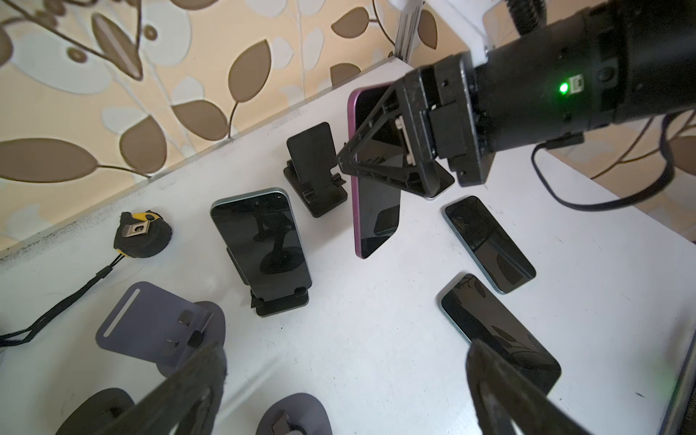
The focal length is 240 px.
The tape measure seen at (141,235) is placed, relative to the teal phone seen at (259,241), to the left in this shot.
If the empty black phone stand seen at (314,166) were picked up and set down at the tape measure seen at (141,235), it would have traveled across the image to the left.
In this photo, the way the purple phone seen at (376,210) must go, left or right, to reach the teal phone seen at (259,241) is left.
toward the purple phone seen at (376,210), the camera-relative depth direction for the tape measure seen at (141,235): closer
Pushing the teal phone seen at (259,241) to the empty black phone stand seen at (314,166) moves it, in depth from the camera, farther
Vertical direction in the photo, the empty black phone stand seen at (314,166) to the tape measure seen at (141,235): down.
